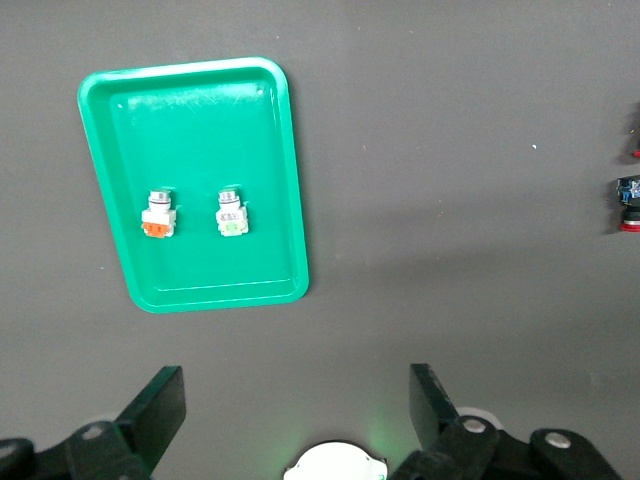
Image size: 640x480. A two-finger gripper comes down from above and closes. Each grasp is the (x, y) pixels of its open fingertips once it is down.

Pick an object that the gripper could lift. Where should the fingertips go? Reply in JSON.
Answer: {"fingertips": [[141, 208], [184, 213]]}

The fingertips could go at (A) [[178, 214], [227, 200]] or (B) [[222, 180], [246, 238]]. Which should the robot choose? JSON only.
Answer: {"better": "B", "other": "finger_hits_object"}

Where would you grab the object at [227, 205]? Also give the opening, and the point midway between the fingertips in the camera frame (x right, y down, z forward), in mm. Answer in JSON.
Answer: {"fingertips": [[212, 213], [254, 206]], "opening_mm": 60, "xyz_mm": [-126, -48, 545]}

